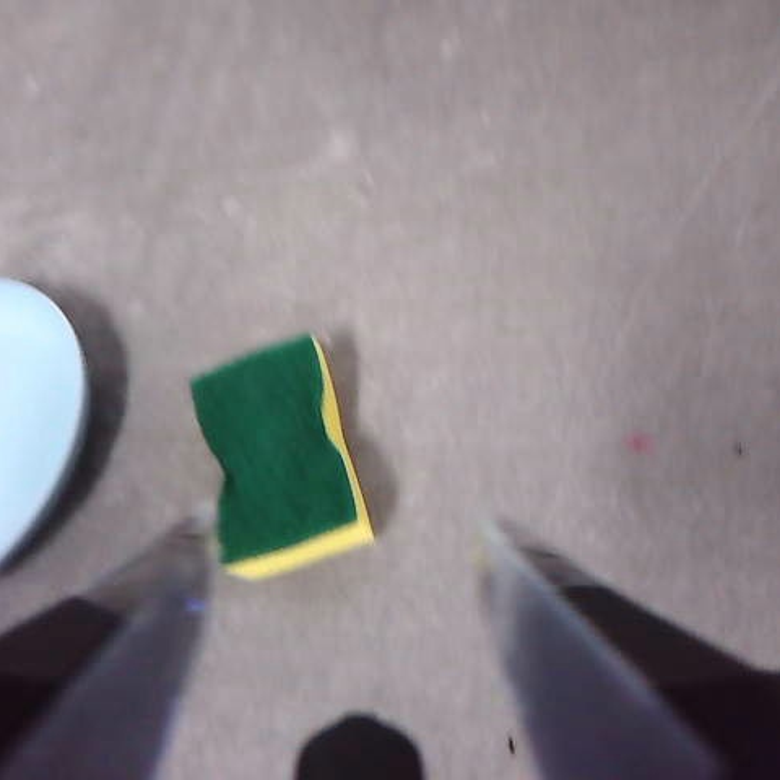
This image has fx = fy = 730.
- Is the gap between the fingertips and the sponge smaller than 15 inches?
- Yes
